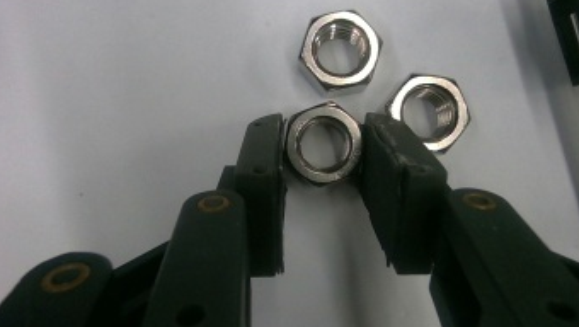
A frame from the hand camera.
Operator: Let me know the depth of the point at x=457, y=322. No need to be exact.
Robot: 3 inches
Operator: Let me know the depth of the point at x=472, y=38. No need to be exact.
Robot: 4 inches
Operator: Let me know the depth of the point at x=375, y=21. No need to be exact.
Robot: 4 inches
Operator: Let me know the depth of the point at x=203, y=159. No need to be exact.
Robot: 4 inches
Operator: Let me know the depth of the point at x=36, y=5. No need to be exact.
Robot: 4 inches
